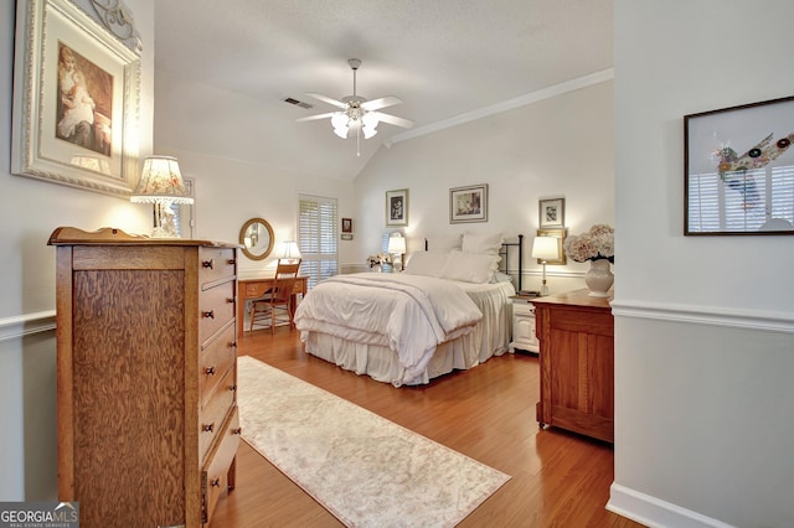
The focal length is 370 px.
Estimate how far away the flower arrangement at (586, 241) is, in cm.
239.8
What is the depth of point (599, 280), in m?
2.516
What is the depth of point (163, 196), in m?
1.662
